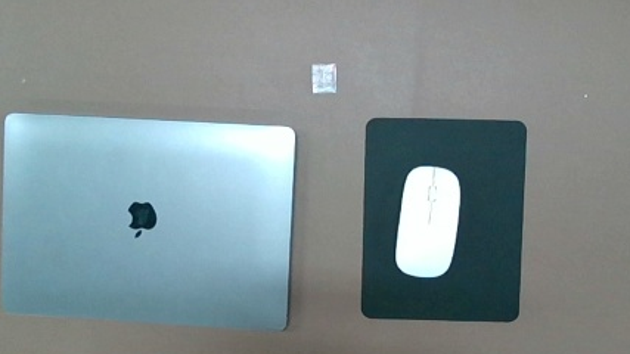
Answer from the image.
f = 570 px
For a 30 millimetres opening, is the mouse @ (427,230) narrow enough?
No.
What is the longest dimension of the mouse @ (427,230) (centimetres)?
12 centimetres.
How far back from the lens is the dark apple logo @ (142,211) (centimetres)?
59 centimetres.
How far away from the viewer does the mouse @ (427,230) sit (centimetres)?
59 centimetres.
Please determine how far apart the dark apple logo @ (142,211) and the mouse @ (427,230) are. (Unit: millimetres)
294 millimetres.
